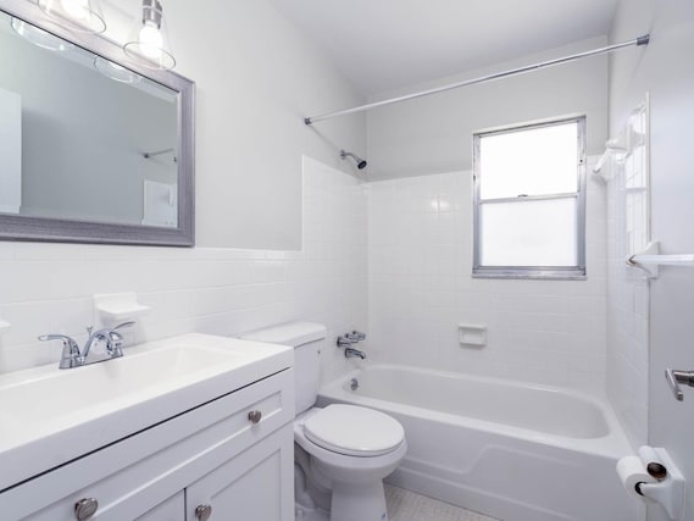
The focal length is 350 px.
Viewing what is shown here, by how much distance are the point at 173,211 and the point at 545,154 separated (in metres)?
2.39

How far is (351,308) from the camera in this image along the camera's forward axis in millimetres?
2693

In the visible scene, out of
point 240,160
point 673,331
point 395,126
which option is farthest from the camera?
point 395,126

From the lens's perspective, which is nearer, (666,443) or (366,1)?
(666,443)

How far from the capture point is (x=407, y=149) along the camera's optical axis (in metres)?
2.85

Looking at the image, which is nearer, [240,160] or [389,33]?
[240,160]

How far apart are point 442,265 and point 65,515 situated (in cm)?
240

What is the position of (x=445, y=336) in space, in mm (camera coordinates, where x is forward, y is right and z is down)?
(2651, 745, 567)

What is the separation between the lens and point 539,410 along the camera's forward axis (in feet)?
7.56

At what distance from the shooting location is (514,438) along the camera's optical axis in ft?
5.56

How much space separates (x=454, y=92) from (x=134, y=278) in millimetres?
2477

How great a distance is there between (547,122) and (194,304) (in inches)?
97.6

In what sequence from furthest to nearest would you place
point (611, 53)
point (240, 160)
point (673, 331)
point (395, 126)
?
1. point (395, 126)
2. point (611, 53)
3. point (240, 160)
4. point (673, 331)

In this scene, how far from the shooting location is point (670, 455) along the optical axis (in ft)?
3.76

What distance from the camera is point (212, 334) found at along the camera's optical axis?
5.15 ft

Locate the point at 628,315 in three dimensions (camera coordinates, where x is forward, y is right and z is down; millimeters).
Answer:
(1672, 1348, 262)

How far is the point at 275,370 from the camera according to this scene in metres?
1.16

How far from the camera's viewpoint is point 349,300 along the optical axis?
8.73ft

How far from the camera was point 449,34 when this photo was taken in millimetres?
2181

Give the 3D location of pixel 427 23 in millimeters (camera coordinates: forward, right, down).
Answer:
(2080, 476, -1395)

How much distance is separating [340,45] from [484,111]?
3.67 feet

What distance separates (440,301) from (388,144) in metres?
1.35

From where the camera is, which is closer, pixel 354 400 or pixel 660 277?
pixel 660 277
